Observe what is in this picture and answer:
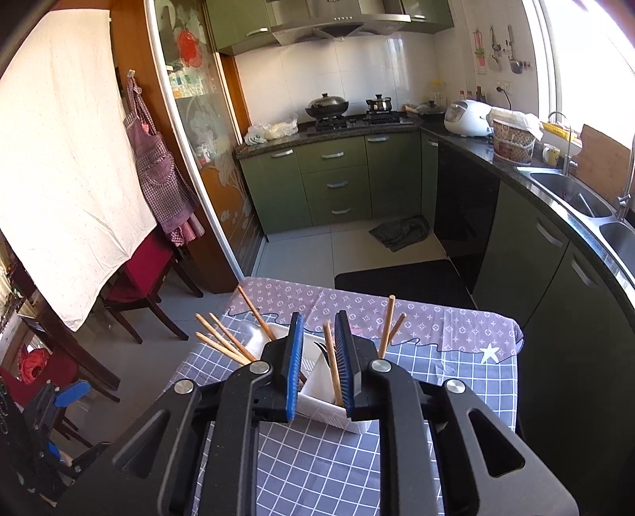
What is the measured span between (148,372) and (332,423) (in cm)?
151.5

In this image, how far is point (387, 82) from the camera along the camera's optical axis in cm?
157.1

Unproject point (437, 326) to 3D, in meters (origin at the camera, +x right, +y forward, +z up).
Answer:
(0.217, 0.385, -0.114)

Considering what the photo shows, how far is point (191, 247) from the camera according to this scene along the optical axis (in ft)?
4.543

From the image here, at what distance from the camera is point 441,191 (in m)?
1.311

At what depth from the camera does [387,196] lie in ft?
5.671

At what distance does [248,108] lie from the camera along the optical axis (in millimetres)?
1746

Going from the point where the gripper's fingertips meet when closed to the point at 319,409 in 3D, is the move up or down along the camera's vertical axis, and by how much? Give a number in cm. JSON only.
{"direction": "down", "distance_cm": 11.7}

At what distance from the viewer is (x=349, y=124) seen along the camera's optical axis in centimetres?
155.1

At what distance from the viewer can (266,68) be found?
4.981 ft

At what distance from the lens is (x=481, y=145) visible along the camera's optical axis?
2.970 ft

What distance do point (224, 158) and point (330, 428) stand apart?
1.560 meters

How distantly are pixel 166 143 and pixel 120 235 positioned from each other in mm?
495

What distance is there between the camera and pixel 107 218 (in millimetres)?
754

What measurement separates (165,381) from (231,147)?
1.593 meters

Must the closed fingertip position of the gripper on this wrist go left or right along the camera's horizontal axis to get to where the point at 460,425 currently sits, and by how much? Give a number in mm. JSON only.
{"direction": "right", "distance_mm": 39}

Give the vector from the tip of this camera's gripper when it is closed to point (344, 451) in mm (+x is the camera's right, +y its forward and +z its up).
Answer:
(39, 131, -225)

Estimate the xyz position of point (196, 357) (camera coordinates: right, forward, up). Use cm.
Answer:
(-24.3, 43.0, -19.4)

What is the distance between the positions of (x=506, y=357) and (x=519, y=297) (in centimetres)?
58.4

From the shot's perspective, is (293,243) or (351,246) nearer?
(351,246)

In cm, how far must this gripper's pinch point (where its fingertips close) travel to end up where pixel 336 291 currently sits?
37.5

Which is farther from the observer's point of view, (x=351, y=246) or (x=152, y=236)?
(x=351, y=246)

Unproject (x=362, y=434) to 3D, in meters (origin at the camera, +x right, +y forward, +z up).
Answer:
(0.065, 0.276, -0.242)

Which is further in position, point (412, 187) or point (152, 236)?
point (412, 187)

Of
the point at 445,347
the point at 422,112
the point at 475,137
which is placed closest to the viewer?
the point at 445,347

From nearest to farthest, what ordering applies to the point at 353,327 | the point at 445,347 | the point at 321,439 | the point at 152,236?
1. the point at 321,439
2. the point at 445,347
3. the point at 353,327
4. the point at 152,236

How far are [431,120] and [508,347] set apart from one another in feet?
5.557
